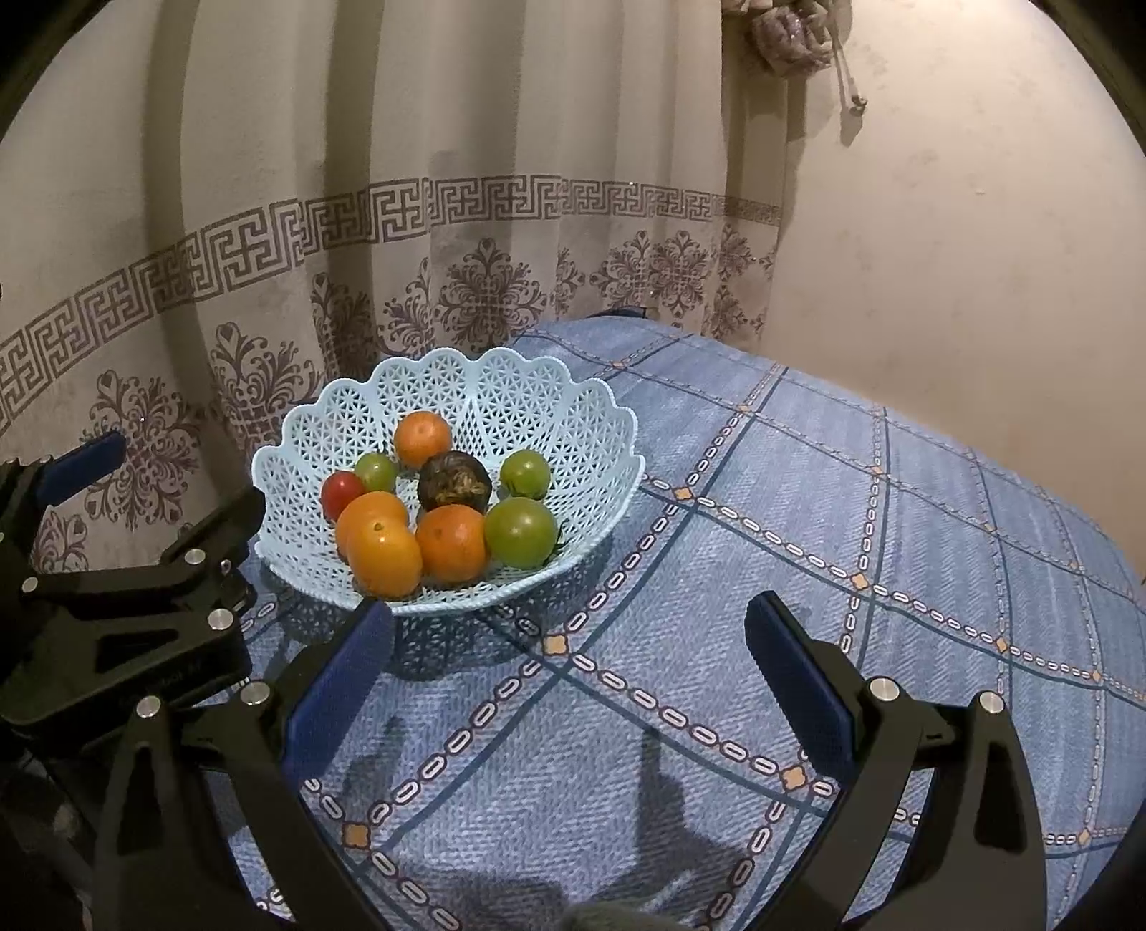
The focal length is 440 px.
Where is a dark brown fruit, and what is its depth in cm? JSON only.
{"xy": [451, 476], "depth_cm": 22.6}
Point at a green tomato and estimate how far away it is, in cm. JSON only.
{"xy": [519, 525], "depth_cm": 19.3}
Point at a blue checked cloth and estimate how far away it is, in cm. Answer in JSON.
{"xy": [586, 738], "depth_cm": 15.4}
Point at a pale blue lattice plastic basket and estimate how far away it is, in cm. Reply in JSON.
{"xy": [503, 402], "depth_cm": 30.1}
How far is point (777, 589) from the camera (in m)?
0.214
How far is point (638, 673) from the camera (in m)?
0.178
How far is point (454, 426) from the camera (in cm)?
30.0
